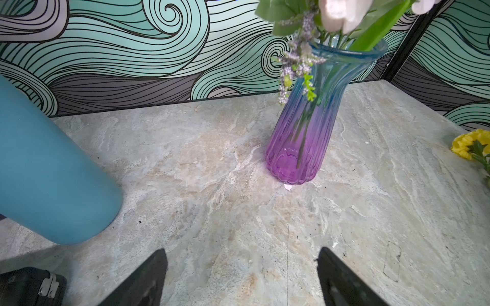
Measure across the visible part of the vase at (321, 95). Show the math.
True size ≈ 20.8 cm
Edges: (276, 177), (347, 50)
Size in the image = √((347 - 276)² + (177 - 50)²) = 145 px
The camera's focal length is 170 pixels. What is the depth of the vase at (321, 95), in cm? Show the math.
Distance = focal length × true size / size in the image = 170 × 20.8 / 145 = 24.4 cm
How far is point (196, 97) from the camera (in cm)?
53.6
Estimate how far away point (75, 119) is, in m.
0.422
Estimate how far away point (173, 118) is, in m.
0.444
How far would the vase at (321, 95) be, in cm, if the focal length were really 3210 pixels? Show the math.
Distance = focal length × true size / size in the image = 3210 × 20.8 / 145 = 460.5 cm
